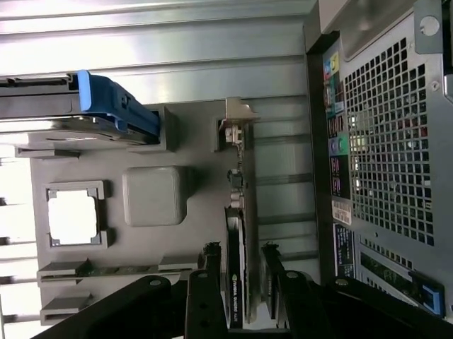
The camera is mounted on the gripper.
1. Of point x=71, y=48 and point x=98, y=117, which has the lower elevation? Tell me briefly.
It's point x=71, y=48.
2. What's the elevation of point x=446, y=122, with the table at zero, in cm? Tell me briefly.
Its height is 15.2 centimeters.
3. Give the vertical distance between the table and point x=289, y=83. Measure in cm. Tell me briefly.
It's 0.0 centimeters up.
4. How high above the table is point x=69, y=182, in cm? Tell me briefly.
It's 2.2 centimeters up.
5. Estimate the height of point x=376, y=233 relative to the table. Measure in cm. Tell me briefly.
Its height is 8.6 centimeters.
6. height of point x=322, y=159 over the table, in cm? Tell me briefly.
Its height is 1.6 centimeters.
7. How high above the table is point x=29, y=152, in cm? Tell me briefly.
It's 5.1 centimeters up.
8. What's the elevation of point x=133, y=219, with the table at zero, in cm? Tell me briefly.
It's 14.7 centimeters up.
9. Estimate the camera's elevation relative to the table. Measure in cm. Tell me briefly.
It's 27.9 centimeters up.
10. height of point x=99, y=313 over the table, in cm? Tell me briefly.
It's 19.9 centimeters up.
